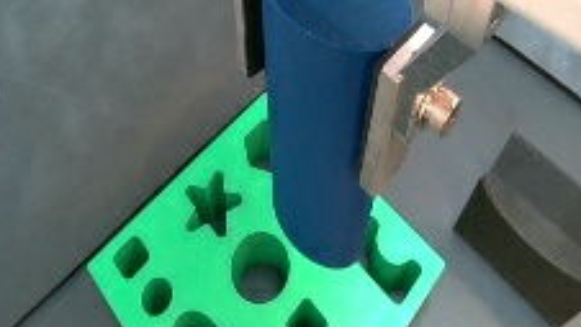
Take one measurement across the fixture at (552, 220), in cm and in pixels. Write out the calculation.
Real size ≈ 11.4 cm
Endpoints: (504, 279), (579, 188)
Size in pixels = √((579 − 504)² + (279 − 188)²) = 118 px
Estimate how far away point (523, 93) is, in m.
0.52
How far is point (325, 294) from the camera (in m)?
0.35
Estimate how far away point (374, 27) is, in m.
0.13
